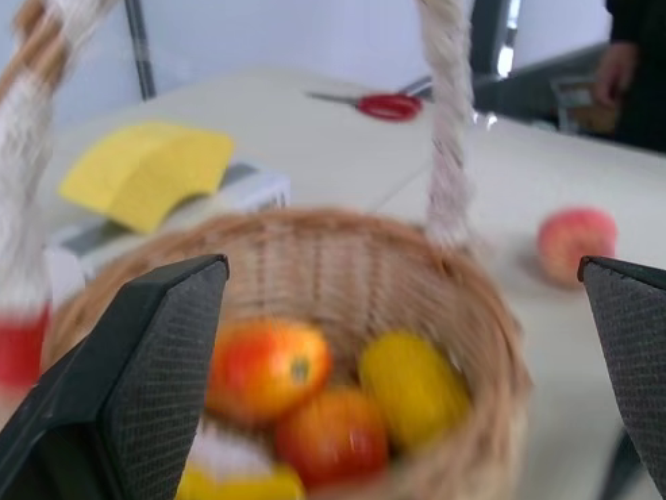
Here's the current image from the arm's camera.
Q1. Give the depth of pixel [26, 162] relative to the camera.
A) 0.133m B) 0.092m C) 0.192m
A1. A)

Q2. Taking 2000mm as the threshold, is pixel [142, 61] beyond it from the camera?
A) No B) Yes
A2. A)

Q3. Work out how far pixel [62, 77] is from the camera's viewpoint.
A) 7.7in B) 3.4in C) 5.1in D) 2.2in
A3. C)

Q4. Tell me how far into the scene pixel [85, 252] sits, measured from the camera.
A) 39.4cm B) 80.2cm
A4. A)

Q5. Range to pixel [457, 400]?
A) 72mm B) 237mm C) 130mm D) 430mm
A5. B)

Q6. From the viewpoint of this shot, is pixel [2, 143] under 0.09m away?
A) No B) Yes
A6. A)

